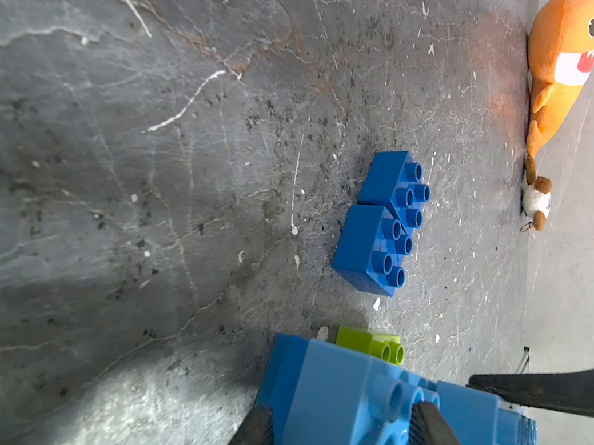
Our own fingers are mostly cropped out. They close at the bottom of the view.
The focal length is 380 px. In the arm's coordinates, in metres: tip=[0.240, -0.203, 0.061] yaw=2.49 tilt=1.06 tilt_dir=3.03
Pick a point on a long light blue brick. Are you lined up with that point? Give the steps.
Long light blue brick: at (330, 439)
Going straight down, the gripper lands at: (341, 431)
Offset right in the image ~ -0.006 m
Offset up in the image ~ 0.001 m
Image right, in the arm's axes = (cos(yaw), sin(yaw)) = (cos(2.49), sin(2.49)) = (-0.795, 0.606)
Image up, in the arm's axes = (-sin(yaw), cos(yaw)) = (-0.606, -0.795)
Move = offset right * image right + offset up * image up = -0.006 * (-0.795, 0.606) + 0.001 * (-0.606, -0.795) = (0.004, -0.004) m
Goal = tip + move = (0.240, -0.203) + (0.004, -0.004) = (0.244, -0.207) m
Distance to move = sqrt(0.004**2 + (-0.004)**2) = 0.006 m
Lined up (within 0.02 m)? 0.006 < 0.02, so yes
